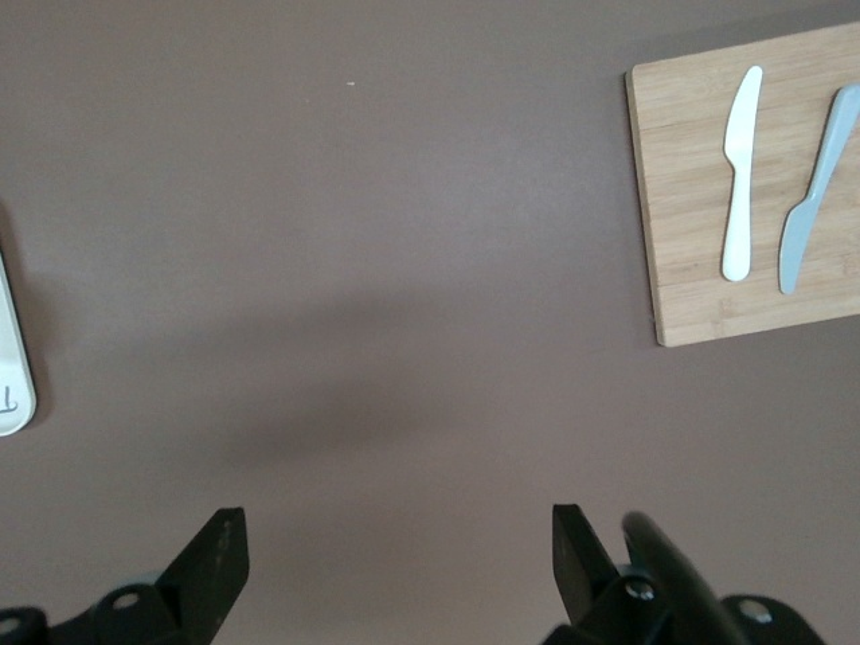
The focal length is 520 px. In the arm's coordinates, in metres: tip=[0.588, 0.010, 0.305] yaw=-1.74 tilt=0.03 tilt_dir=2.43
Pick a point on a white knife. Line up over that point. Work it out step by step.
White knife: pixel (745, 108)
Going straight down, the gripper lands at: (422, 344)
Gap right in the picture ≈ 0.269 m
Gap up in the picture ≈ 0.197 m
Picture right, in the arm's axes = (cos(yaw), sin(yaw)) = (cos(-1.74), sin(-1.74)) = (-0.168, -0.986)
Picture up, in the arm's axes = (-sin(yaw), cos(yaw)) = (0.986, -0.168)
Move = gap right · picture right + gap up · picture up = 0.269 · (-0.168, -0.986) + 0.197 · (0.986, -0.168) = (0.149, -0.298) m
New position = tip + move = (0.588, 0.010) + (0.149, -0.298) = (0.737, -0.288) m
Distance to move = √(0.149² + (-0.298)²) = 0.333 m
Lined up already (within 0.02 m)? 0.333 ≥ 0.02, so no
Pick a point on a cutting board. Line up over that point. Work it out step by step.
Cutting board: pixel (681, 97)
Going straight down, the gripper lands at: (422, 344)
Gap right in the picture ≈ 0.216 m
Gap up in the picture ≈ 0.206 m
Picture right, in the arm's axes = (cos(yaw), sin(yaw)) = (cos(-1.74), sin(-1.74)) = (-0.168, -0.986)
Picture up, in the arm's axes = (-sin(yaw), cos(yaw)) = (0.986, -0.168)
Move = gap right · picture right + gap up · picture up = 0.216 · (-0.168, -0.986) + 0.206 · (0.986, -0.168) = (0.167, -0.248) m
New position = tip + move = (0.588, 0.010) + (0.167, -0.248) = (0.755, -0.238) m
Distance to move = √(0.167² + (-0.248)²) = 0.299 m
Lined up already (within 0.02 m)? 0.299 ≥ 0.02, so no
